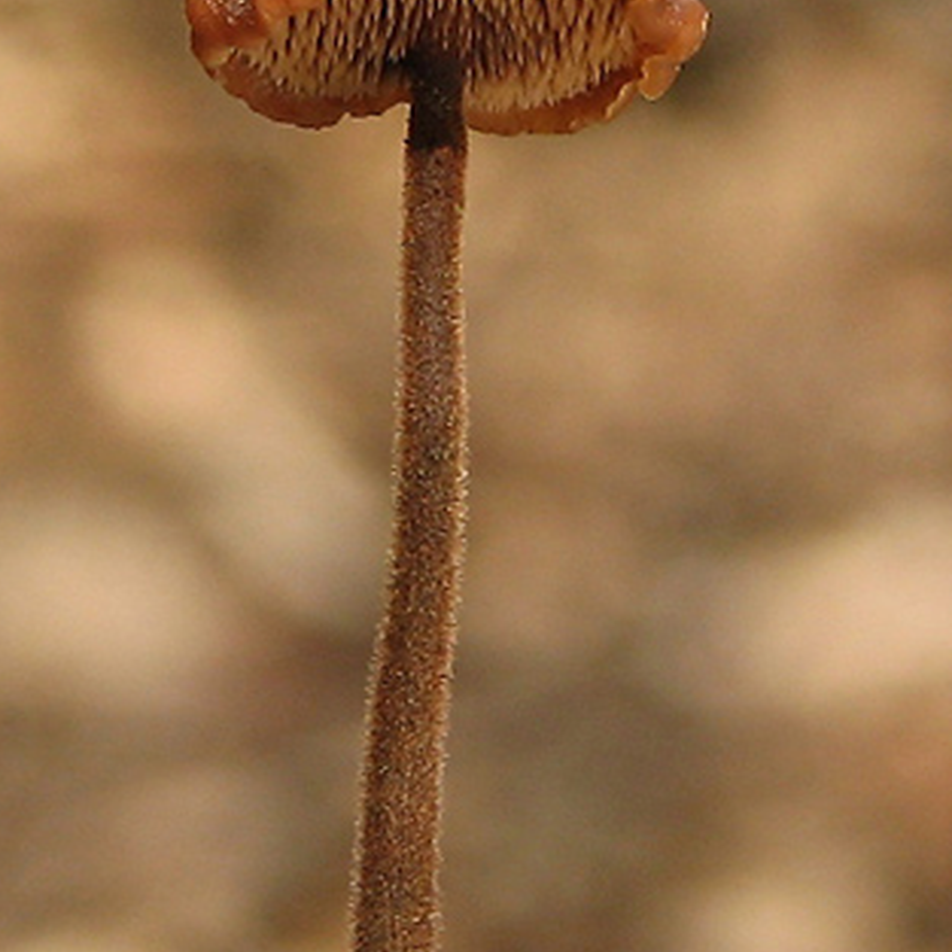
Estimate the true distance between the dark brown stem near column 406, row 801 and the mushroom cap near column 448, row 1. 28 mm
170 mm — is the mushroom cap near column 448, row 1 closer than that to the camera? yes
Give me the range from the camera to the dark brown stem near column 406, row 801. 97 mm
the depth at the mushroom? 103 mm
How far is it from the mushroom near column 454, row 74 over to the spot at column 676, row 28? 10 mm
